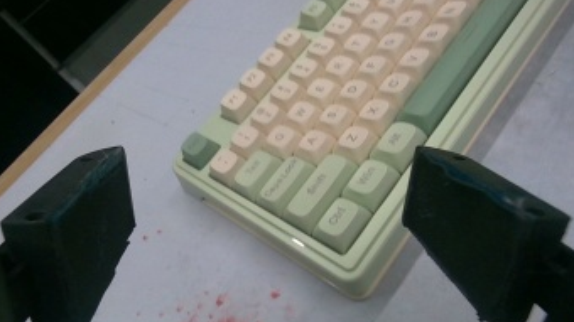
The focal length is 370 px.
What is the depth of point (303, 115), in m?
0.20
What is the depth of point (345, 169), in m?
0.17
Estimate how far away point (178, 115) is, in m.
0.32
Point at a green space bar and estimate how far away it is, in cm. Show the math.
Position in the image: (429, 103)
Endpoints: (449, 44), (479, 65)
Size in pixels = √((479 − 449)² + (65 − 44)²) = 37 px
Actual size ≈ 1.8 cm
Distance = focal length × actual size ÷ size in pixels = 370 × 1.8 ÷ 37 = 18.0 cm
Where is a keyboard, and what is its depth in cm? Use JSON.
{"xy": [380, 78], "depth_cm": 19.6}
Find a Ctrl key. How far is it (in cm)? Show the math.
Position in the image: (198, 149)
Endpoints: (190, 162), (205, 139)
Size in pixels = √((205 − 190)² + (162 − 139)²) = 27 px
Actual size ≈ 1.7 cm
Distance = focal length × actual size ÷ size in pixels = 370 × 1.7 ÷ 27 = 23.3 cm
